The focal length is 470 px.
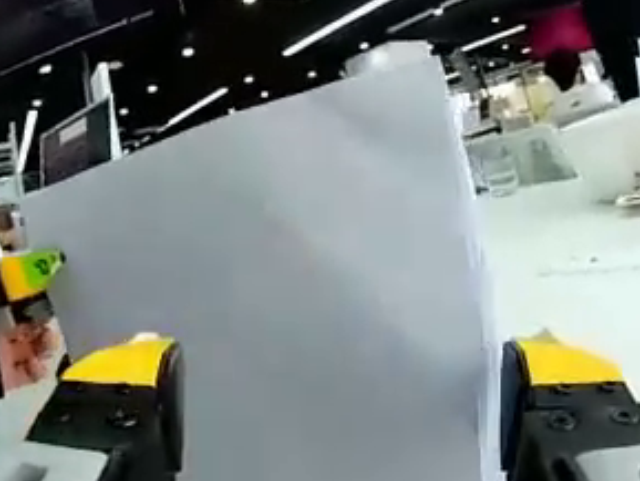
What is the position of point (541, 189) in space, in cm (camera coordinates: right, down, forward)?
(53.6, -10.5, 103.9)

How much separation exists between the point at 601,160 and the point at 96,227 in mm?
740

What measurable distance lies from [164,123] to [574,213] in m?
5.570

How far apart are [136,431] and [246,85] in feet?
18.832

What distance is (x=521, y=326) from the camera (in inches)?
15.34

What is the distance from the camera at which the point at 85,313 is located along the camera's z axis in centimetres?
25.2

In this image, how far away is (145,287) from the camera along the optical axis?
21.8 centimetres

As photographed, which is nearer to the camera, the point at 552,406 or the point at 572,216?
the point at 552,406

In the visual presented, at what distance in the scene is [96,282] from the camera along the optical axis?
9.51 inches

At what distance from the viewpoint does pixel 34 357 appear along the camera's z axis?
0.328 m

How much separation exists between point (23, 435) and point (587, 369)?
0.458 m

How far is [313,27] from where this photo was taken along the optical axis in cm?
489.6

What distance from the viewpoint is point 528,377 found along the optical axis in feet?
0.278

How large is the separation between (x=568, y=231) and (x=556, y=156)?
1.761ft

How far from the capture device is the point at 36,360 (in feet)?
1.084

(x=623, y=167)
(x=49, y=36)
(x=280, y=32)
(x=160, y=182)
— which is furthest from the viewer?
(x=280, y=32)

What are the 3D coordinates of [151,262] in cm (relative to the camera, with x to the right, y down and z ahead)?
(-8.0, 1.3, 21.3)

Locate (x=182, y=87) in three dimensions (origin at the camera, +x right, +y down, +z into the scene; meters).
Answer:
(-1.685, -1.789, 5.250)

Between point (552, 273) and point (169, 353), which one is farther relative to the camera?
point (552, 273)

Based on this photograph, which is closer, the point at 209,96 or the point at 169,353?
the point at 169,353

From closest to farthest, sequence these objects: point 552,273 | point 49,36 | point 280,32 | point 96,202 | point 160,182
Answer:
point 160,182
point 96,202
point 552,273
point 49,36
point 280,32

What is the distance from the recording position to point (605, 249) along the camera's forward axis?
0.498 meters

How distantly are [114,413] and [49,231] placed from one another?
0.742 ft
